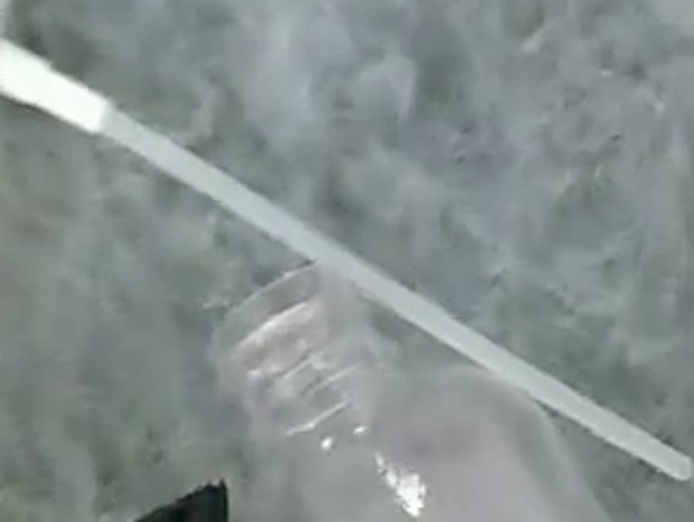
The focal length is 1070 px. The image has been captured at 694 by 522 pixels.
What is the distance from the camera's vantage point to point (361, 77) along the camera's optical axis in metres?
0.13

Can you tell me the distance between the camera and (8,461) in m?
0.15

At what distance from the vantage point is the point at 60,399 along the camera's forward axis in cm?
15.0

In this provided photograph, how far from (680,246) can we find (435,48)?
40 millimetres

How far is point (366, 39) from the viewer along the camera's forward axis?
13.2 centimetres

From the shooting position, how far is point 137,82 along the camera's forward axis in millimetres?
135

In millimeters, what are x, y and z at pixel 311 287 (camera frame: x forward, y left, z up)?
(142, 5, -3)

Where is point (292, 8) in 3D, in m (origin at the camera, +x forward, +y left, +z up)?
(0.131, 0.007, 0.030)

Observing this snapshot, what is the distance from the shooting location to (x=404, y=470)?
0.15m

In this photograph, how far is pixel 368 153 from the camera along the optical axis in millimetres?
136

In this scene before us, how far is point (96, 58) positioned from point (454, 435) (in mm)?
67

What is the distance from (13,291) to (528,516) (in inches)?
3.03

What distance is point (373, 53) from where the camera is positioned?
132 mm

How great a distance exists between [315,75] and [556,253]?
1.50 inches

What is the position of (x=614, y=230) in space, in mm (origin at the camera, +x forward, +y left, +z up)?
(137, -34, 4)

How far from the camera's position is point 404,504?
0.15 meters

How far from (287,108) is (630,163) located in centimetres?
4.3

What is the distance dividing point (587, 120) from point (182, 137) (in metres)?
0.05
